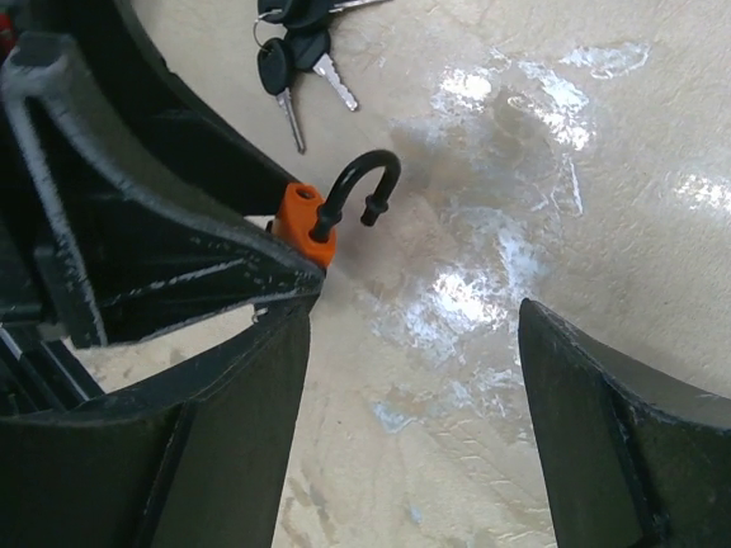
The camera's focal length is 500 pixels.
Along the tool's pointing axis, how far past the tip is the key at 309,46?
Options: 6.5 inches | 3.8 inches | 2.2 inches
6.5 inches
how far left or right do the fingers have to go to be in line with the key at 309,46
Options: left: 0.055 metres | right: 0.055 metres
left: 0.055 metres
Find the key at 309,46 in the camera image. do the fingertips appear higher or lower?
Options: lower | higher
lower
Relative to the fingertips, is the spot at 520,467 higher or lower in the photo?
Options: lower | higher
lower
